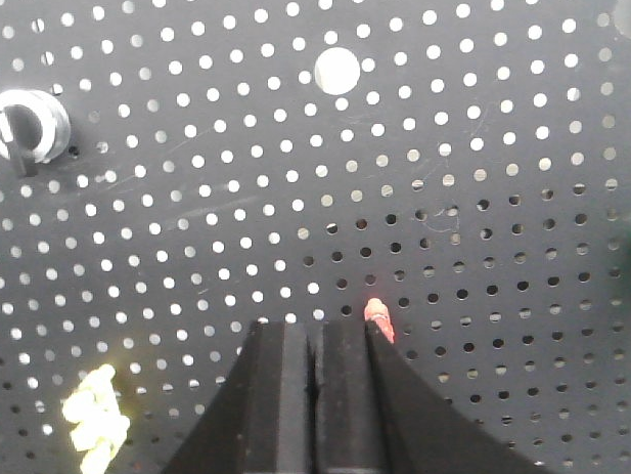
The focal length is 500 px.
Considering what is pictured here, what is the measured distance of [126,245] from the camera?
0.946ft

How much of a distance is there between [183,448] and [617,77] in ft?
0.871

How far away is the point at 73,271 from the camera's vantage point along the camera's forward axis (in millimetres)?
294

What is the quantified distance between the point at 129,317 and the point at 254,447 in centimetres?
24.8

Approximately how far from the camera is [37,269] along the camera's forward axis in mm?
295

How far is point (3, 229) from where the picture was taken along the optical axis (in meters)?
0.290

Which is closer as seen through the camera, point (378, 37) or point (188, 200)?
point (378, 37)

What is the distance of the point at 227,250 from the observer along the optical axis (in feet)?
0.933

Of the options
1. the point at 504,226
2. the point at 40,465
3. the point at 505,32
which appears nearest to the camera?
the point at 505,32

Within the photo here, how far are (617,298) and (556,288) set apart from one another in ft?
0.109

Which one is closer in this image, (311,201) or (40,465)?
(311,201)

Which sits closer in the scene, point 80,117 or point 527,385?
point 80,117

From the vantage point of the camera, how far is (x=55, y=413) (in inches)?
12.59

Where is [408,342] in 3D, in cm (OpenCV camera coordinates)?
(5.3, 6.0, 29.1)

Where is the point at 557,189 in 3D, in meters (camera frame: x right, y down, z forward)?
(0.125, -0.024, 0.263)

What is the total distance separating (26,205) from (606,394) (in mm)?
346

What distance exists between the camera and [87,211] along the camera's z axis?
28.6 cm

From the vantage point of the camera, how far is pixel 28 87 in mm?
270

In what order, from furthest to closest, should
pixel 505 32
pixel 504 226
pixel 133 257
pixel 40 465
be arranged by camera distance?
pixel 40 465 > pixel 133 257 > pixel 504 226 > pixel 505 32

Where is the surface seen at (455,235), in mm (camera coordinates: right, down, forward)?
(75, -1, 274)

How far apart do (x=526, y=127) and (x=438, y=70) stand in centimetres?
5.3

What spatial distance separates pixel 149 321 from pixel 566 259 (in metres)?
0.235

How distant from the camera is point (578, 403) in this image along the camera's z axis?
0.296 meters
